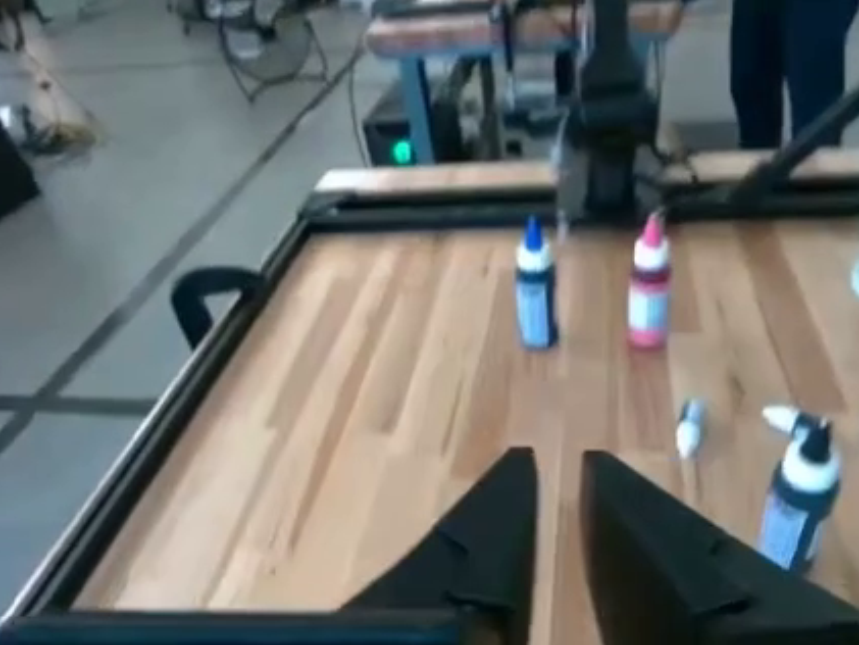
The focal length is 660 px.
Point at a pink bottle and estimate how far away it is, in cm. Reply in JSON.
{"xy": [651, 272], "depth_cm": 53.0}
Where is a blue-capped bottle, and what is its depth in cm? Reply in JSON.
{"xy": [537, 321], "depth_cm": 57.2}
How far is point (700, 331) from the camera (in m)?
0.59
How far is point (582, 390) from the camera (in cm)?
54.5
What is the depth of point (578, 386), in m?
0.55
